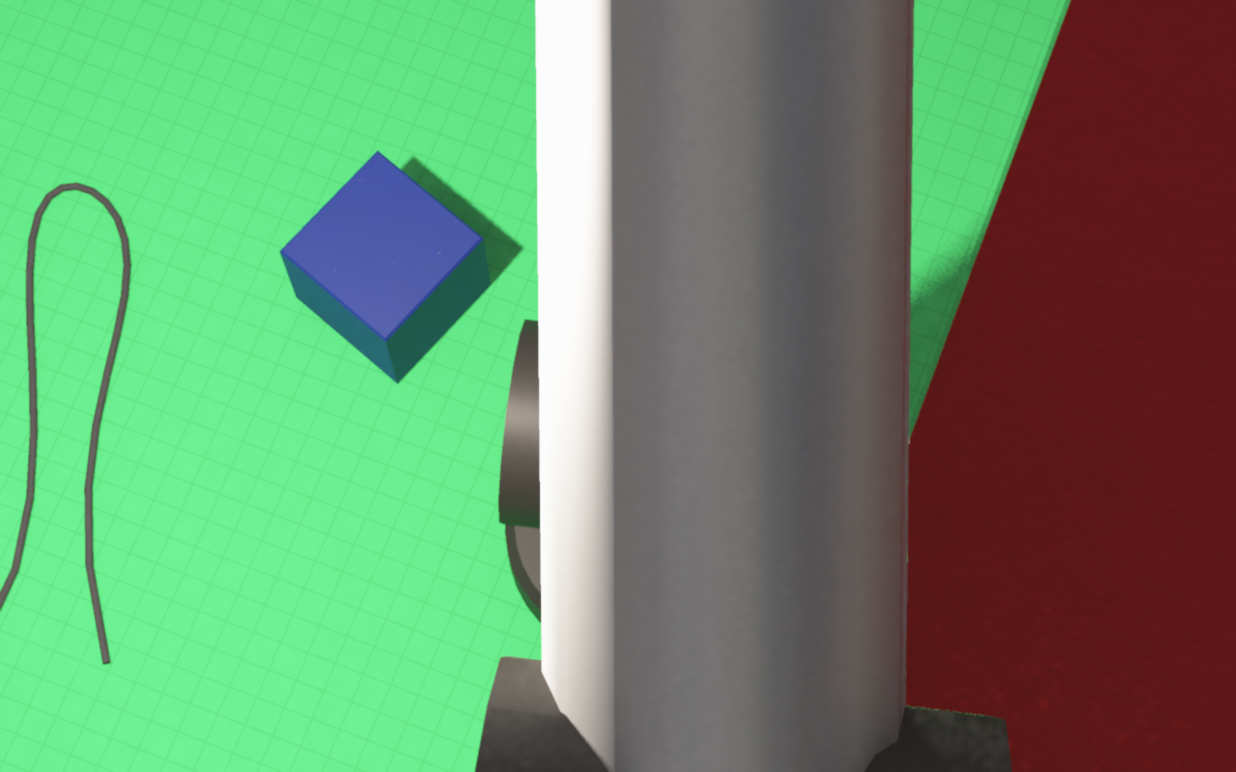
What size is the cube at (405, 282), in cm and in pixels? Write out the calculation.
Real size ≈ 7.4 cm
Edge pixels: (323, 205), (451, 326)
Size in the image = √((451 − 323)² + (326 − 205)²) = 176 px
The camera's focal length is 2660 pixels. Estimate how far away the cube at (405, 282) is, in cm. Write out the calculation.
Distance = focal length × real size ÷ size in the image = 2660 × 7.4 ÷ 176 = 111.8 cm
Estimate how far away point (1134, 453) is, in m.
2.030
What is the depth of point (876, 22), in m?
0.369
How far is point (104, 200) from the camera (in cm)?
109.8
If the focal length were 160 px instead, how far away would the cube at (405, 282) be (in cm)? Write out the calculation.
Distance = focal length × real size ÷ size in the image = 160 × 7.4 ÷ 176 = 6.7 cm
